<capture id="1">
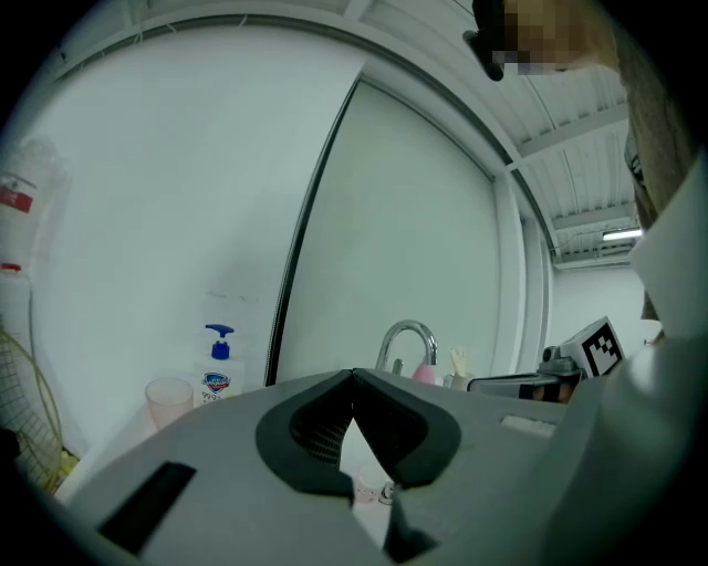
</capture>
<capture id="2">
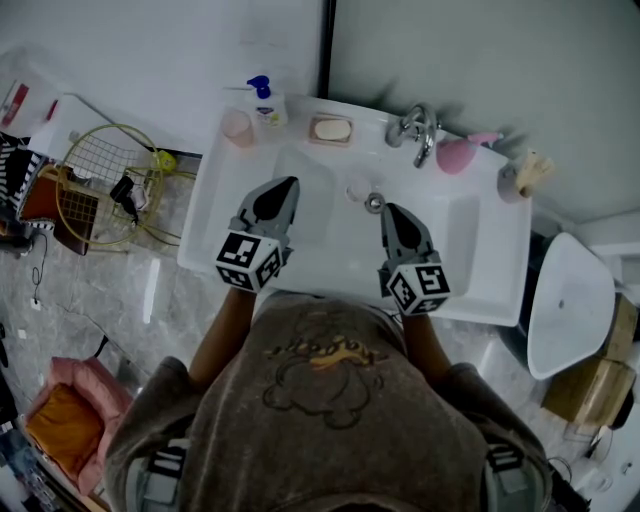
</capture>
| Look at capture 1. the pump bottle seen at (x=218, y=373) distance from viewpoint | 228mm |
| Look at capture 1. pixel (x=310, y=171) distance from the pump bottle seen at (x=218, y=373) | 521mm |
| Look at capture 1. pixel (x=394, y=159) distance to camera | 744mm |
